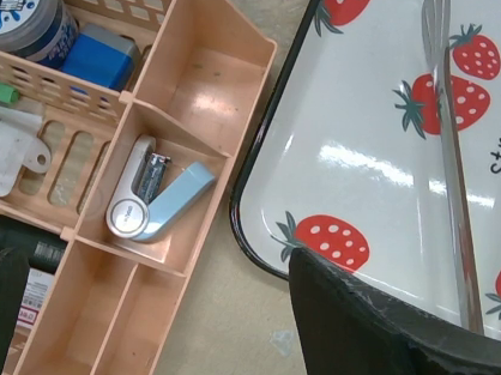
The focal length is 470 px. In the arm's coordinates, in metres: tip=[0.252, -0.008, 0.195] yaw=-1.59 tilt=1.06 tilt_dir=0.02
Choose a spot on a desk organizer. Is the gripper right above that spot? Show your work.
Desk organizer: pixel (156, 2)
Where the gripper would land: (183, 272)
Offset right in the picture ≈ -0.016 m
Offset up in the picture ≈ 0.176 m
Picture right, in the arm's axes = (cos(yaw), sin(yaw)) = (cos(-1.59), sin(-1.59)) = (-0.019, -1.000)
Picture up, in the arm's axes = (-sin(yaw), cos(yaw)) = (1.000, -0.019)
Move = offset right × picture right + offset up × picture up = -0.016 × (-0.019, -1.000) + 0.176 × (1.000, -0.019) = (0.176, 0.013) m
Target = tip + move = (0.252, -0.008) + (0.176, 0.013) = (0.428, 0.005) m
Distance to move = √(0.176² + 0.013²) = 0.176 m
Lined up (within 0.02 m)? 0.176 ≥ 0.02, so no
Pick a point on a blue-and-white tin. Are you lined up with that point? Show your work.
Blue-and-white tin: pixel (6, 5)
Where the gripper would land: (183, 272)
Offset right in the picture ≈ -0.107 m
Offset up in the picture ≈ 0.162 m
Picture right, in the arm's axes = (cos(yaw), sin(yaw)) = (cos(-1.59), sin(-1.59)) = (-0.019, -1.000)
Picture up, in the arm's axes = (-sin(yaw), cos(yaw)) = (1.000, -0.019)
Move = offset right × picture right + offset up × picture up = -0.107 × (-0.019, -1.000) + 0.162 × (1.000, -0.019) = (0.164, 0.104) m
Target = tip + move = (0.252, -0.008) + (0.164, 0.104) = (0.416, 0.096) m
Distance to move = √(0.164² + 0.104²) = 0.194 m
Lined up (within 0.02 m)? 0.194 ≥ 0.02, so no
